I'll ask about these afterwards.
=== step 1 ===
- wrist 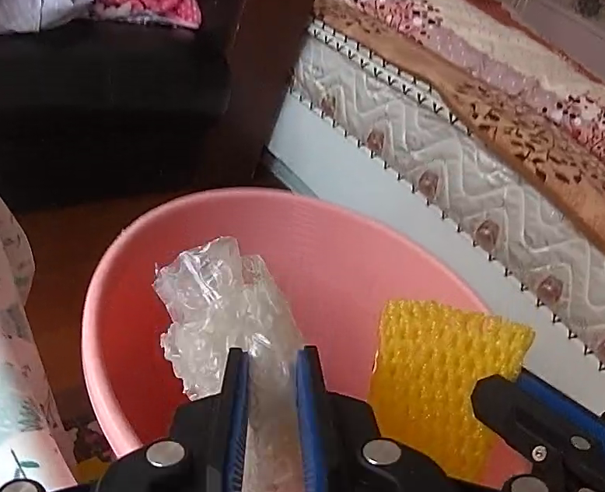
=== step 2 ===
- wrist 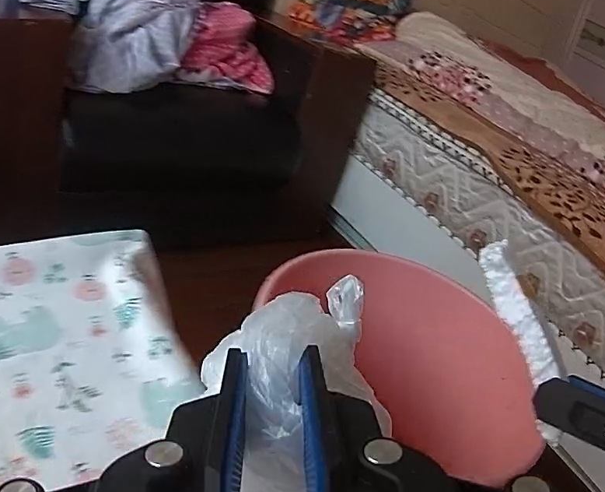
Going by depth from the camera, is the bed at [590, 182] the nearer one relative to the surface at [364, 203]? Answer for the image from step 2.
Yes

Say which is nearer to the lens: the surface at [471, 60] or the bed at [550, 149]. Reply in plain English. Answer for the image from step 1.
Should be the bed at [550, 149].

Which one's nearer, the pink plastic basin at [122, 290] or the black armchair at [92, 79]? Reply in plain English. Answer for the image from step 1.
The pink plastic basin, by the look of it.

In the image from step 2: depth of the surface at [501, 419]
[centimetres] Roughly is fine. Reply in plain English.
Maybe 34 centimetres.

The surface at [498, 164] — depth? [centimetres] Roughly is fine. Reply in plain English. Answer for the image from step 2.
91 centimetres.

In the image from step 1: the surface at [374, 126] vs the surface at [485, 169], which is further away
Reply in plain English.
Probably the surface at [374, 126].

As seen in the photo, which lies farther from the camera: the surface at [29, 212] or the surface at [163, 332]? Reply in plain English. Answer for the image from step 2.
It's the surface at [29, 212].

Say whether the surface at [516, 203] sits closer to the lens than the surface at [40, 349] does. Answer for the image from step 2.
No

